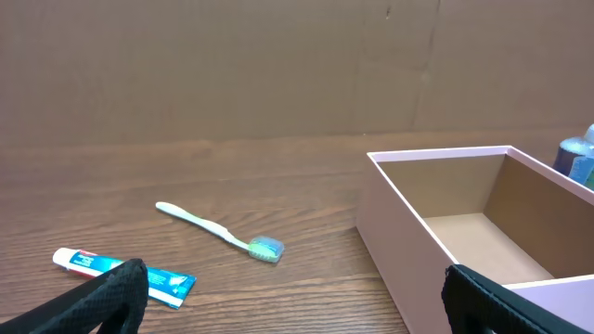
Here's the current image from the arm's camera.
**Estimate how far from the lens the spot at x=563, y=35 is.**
62.0 cm.

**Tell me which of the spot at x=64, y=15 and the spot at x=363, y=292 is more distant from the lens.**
The spot at x=64, y=15.

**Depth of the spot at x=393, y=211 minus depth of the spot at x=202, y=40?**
-24.2 cm.

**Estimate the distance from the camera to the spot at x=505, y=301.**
6.9 cm.

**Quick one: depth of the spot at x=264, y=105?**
58.8 cm.

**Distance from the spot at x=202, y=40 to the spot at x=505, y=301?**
55.0 cm.

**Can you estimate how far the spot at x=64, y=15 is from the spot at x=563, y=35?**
92.8 cm.

